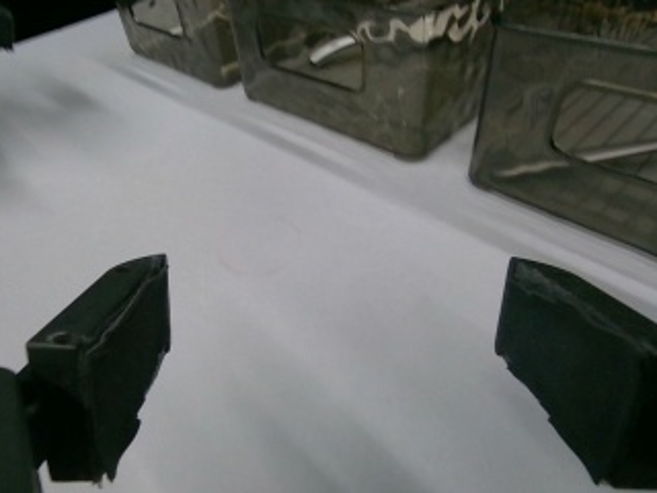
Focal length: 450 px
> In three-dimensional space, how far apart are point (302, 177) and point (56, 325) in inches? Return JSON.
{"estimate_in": 7}
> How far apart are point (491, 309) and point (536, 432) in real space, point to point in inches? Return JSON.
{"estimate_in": 2}
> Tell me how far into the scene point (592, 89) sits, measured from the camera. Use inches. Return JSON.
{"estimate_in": 7}
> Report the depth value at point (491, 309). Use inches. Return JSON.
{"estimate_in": 7}
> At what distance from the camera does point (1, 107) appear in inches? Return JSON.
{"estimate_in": 14}
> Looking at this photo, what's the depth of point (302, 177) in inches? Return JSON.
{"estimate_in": 9}
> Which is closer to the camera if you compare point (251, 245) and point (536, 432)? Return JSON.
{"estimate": "point (536, 432)"}
